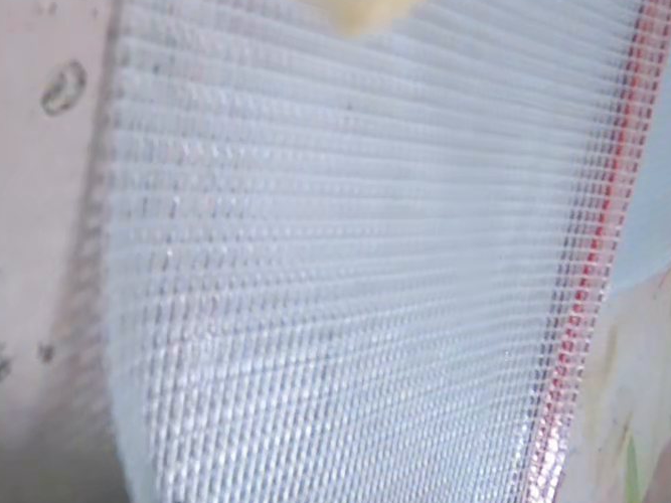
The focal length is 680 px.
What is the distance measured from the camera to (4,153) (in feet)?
0.211

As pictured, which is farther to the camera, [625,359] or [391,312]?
[625,359]

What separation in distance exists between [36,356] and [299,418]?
0.176 feet

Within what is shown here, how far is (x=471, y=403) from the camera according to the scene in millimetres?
173

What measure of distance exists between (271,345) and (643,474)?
0.288 meters

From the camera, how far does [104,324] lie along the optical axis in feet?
0.266

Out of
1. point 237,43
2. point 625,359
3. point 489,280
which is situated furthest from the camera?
point 625,359

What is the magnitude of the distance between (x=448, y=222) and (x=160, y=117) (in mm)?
75

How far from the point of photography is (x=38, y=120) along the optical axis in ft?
0.218

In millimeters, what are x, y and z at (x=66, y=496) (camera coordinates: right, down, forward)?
(-34, 29, 83)

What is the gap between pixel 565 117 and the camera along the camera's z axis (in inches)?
6.86

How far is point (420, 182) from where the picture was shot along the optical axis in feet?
0.420

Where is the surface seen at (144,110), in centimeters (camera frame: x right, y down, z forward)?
(-2.3, -1.6, 7.7)

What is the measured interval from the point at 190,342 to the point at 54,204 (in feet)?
0.099

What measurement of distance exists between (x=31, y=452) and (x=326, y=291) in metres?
0.054

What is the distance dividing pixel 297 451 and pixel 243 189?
0.048 metres

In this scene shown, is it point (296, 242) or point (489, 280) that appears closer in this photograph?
point (296, 242)

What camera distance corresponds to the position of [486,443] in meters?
0.186

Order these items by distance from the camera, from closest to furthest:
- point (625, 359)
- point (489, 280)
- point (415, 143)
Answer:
point (415, 143)
point (489, 280)
point (625, 359)

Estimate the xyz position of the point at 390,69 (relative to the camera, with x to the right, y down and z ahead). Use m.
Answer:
(0.008, -0.028, 0.112)

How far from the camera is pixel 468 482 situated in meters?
0.183

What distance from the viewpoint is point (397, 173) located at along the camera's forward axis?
0.122 m
